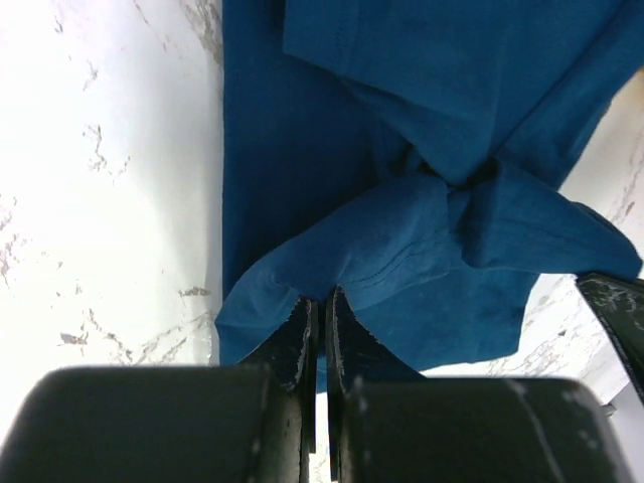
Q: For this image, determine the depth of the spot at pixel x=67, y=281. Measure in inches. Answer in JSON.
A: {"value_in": 6.9}
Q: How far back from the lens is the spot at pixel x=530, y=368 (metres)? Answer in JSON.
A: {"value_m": 0.460}
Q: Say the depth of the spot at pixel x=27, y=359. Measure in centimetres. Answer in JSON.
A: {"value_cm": 19.0}
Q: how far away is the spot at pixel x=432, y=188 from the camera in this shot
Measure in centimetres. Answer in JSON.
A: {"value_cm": 18.3}
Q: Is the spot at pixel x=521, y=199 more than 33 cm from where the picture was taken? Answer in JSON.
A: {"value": false}
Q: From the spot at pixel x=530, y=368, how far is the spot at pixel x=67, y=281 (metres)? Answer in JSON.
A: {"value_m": 0.474}
